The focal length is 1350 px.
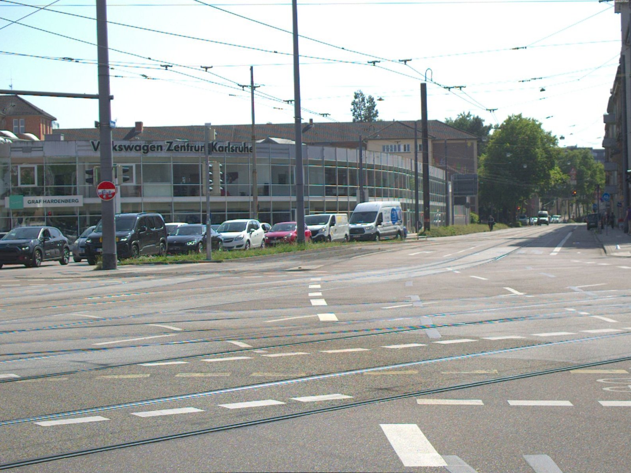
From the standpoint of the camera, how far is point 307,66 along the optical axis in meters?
63.3

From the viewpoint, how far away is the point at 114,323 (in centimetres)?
1926

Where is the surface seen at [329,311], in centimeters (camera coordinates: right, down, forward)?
(21, 116, 2098)

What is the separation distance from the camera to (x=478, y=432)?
903cm

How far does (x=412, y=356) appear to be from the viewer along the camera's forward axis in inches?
551

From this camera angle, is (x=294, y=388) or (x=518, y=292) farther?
(x=518, y=292)

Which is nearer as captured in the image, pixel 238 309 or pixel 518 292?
pixel 238 309

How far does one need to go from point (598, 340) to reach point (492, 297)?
881 centimetres

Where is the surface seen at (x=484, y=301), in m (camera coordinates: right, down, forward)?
(2.85, 1.09, 22.85)

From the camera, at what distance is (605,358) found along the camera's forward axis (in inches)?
522

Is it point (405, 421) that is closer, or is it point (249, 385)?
point (405, 421)

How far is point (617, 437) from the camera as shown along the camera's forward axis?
8902mm

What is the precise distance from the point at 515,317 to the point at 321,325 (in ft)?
9.11

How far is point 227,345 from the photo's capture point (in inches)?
605

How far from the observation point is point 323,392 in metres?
11.0

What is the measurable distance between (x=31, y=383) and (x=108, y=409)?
2.09 metres

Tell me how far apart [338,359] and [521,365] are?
77.1 inches

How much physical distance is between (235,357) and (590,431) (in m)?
5.65

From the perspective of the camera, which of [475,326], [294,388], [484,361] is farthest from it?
[475,326]

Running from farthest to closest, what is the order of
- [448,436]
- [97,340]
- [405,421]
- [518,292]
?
[518,292]
[97,340]
[405,421]
[448,436]

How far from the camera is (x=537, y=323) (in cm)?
1807

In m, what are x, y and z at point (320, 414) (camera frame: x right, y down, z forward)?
(0.04, 1.30, 9.90)

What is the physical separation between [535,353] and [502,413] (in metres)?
4.26
